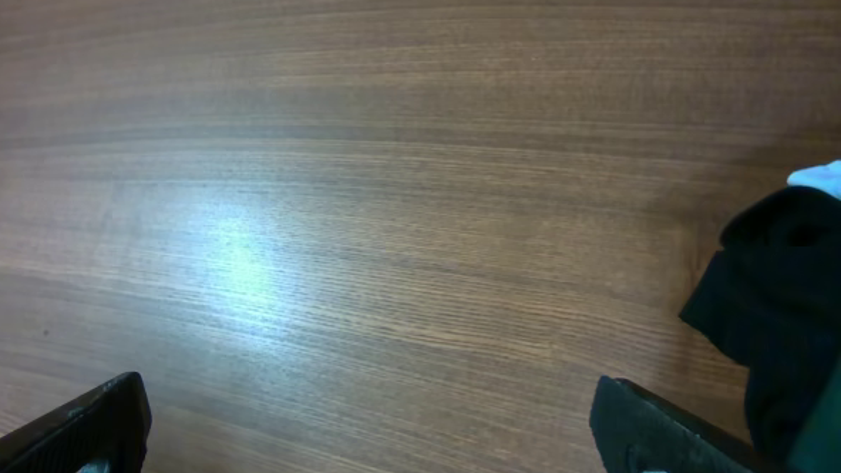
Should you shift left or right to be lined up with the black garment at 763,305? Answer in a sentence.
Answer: Pretty sure it's right.
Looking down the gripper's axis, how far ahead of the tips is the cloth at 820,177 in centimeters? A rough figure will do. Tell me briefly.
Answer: 19 cm.
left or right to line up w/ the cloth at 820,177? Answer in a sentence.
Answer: Pretty sure it's right.
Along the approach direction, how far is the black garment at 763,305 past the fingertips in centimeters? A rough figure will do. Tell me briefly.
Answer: Still 13 cm.
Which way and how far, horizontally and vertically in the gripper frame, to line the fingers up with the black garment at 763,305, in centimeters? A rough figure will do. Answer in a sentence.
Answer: Move the gripper 19 cm to the right and 6 cm down.
